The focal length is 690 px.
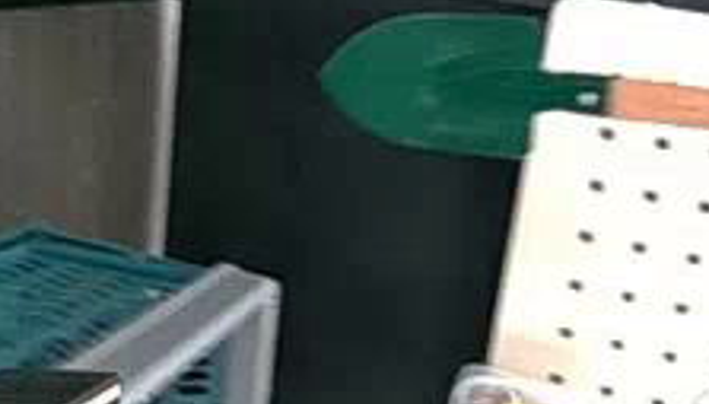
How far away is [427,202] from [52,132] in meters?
0.228

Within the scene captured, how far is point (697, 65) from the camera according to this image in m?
0.327

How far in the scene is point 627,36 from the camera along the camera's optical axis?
335mm

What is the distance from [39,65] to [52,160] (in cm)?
5.8

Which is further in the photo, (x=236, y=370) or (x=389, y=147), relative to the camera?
(x=389, y=147)

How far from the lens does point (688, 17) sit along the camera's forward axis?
0.326 m

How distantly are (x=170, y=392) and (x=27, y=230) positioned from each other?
0.395 feet

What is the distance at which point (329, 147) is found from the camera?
470 millimetres

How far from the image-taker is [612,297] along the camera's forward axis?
0.372 meters

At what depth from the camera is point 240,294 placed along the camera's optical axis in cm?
34.8

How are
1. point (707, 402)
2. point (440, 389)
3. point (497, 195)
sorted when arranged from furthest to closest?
point (440, 389) → point (497, 195) → point (707, 402)

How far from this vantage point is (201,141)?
0.508 meters

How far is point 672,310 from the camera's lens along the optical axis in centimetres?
36.2

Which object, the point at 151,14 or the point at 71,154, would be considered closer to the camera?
the point at 71,154

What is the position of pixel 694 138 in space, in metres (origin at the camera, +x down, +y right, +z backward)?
(-0.033, 0.177, -0.338)

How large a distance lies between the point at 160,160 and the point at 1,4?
0.594 ft

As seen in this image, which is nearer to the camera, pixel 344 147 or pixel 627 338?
pixel 627 338

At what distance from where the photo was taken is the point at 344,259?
1.580 ft

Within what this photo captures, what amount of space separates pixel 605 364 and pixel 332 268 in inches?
7.63

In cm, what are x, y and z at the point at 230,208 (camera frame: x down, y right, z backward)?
(0.4, -8.7, -51.0)

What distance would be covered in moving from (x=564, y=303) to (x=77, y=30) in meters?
0.324

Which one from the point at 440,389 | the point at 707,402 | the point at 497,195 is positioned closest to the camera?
the point at 707,402

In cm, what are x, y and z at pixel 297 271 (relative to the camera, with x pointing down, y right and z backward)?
(4.9, -3.9, -49.8)
